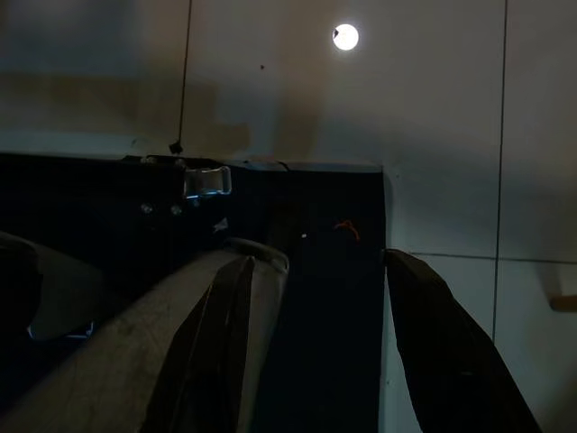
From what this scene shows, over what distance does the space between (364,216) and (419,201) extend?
12.0 centimetres

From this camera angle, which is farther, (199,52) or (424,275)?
(199,52)

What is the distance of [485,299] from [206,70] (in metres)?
0.704

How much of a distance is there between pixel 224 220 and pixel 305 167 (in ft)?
0.606

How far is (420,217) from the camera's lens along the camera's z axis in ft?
2.349

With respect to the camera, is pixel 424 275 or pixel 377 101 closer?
pixel 424 275

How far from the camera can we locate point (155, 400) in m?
0.063

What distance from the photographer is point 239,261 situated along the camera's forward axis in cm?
10.7

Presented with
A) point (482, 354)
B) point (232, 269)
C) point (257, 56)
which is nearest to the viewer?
point (482, 354)

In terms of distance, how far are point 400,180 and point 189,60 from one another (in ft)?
1.543

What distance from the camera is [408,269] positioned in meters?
0.096

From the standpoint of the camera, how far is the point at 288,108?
703 mm

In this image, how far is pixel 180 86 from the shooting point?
71.1 cm

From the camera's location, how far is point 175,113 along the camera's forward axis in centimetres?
71.5

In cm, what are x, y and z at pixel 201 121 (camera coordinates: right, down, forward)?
(-16.8, -17.6, 70.8)

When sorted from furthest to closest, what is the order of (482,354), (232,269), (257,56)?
1. (257,56)
2. (232,269)
3. (482,354)

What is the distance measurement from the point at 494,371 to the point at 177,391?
60mm

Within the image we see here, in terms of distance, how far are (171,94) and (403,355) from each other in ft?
2.371

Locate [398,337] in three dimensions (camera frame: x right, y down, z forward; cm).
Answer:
(3.0, 3.4, 9.9)

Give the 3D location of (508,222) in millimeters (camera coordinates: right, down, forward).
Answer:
(434, 20, 720)

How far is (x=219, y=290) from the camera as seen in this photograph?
3.50 inches

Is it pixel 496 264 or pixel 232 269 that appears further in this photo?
pixel 496 264

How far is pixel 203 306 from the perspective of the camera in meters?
0.083
